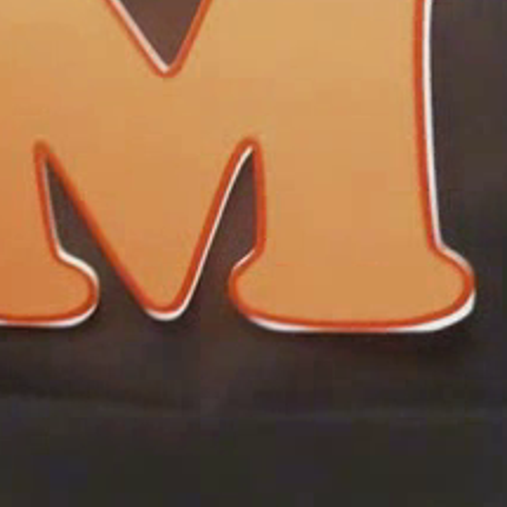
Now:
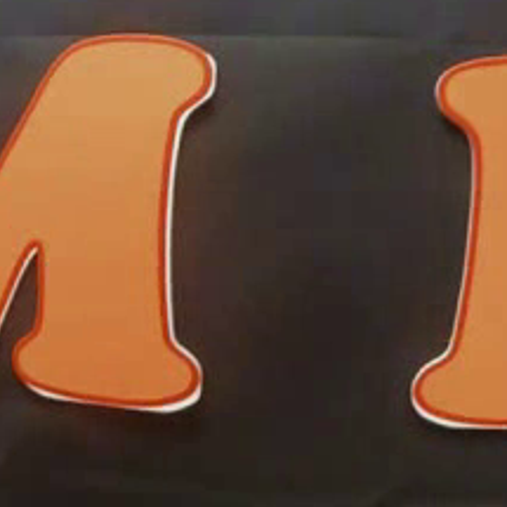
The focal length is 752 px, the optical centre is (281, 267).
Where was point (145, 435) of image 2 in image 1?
[398, 360]
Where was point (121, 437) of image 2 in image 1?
[368, 366]
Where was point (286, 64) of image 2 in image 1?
out of view
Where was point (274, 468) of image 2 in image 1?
out of view
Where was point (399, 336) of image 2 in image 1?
out of view
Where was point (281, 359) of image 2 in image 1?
out of view
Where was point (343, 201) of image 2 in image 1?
out of view
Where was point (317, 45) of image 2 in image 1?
out of view
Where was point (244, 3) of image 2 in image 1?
out of view
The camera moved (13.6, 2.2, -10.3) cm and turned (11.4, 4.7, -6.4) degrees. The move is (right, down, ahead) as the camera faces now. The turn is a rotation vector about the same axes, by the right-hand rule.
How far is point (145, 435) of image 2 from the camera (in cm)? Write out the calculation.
Same point in image 1: (398, 360)
Lens distortion: too large to triangulate
Depth ≈ 57.3 cm
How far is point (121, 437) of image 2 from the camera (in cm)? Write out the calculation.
Same point in image 1: (368, 366)
Lens distortion: too large to triangulate
Depth ≈ 57.6 cm
